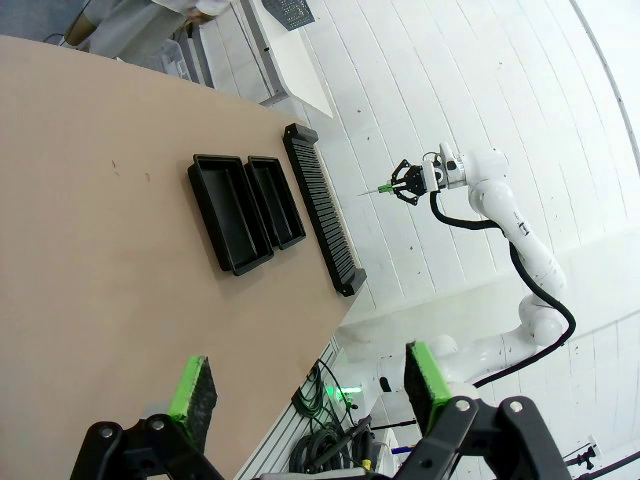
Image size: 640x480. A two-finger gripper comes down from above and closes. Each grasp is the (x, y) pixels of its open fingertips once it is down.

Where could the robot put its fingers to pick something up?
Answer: [[199, 148], [209, 183]]

